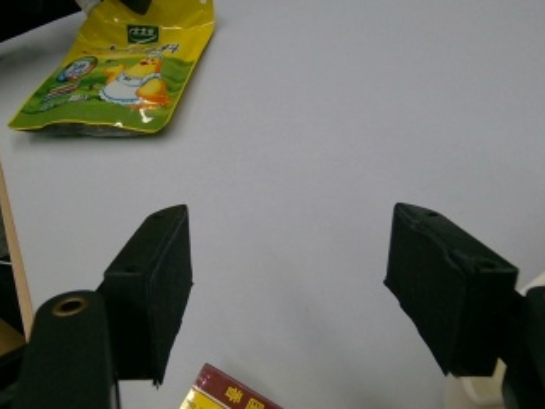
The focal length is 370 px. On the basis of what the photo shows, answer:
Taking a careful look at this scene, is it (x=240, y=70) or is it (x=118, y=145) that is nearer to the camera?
(x=118, y=145)

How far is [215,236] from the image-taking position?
24.2 cm

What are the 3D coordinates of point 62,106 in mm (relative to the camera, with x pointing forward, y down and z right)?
(319, -87, -186)

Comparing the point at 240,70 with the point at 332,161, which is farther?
the point at 240,70

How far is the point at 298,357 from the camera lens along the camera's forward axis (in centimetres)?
19.2

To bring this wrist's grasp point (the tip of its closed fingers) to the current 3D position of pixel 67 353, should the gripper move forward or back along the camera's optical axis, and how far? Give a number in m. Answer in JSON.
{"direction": "back", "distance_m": 0.058}

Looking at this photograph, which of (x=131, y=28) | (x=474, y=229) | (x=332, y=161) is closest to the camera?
(x=474, y=229)

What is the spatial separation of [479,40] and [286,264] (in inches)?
10.84

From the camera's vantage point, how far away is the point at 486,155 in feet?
0.840

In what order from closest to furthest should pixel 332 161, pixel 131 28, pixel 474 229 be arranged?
pixel 474 229 < pixel 332 161 < pixel 131 28

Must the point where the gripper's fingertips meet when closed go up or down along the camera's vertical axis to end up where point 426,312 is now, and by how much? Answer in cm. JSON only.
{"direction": "down", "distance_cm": 1.8}

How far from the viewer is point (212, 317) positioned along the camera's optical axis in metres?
0.210

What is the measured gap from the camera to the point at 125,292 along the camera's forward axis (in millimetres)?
68

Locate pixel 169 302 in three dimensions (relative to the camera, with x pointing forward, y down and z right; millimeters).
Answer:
(80, 21, -22)

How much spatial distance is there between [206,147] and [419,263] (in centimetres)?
23.0

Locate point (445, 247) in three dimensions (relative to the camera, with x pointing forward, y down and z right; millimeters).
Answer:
(79, 9, 36)

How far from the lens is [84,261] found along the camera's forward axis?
0.242 metres

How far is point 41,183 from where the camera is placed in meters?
0.291

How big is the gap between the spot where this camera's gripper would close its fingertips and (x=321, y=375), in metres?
0.110

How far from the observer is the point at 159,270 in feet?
0.240

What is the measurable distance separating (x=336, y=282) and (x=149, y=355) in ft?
0.516

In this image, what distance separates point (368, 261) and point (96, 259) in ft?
0.574

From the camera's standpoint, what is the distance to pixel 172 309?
83 millimetres

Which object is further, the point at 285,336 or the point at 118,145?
the point at 118,145

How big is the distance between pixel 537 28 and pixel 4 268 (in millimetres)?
537

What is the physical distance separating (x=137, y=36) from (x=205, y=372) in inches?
13.97

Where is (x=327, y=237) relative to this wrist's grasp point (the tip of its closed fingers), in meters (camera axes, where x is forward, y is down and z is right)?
(0.120, 0.014, 0.030)
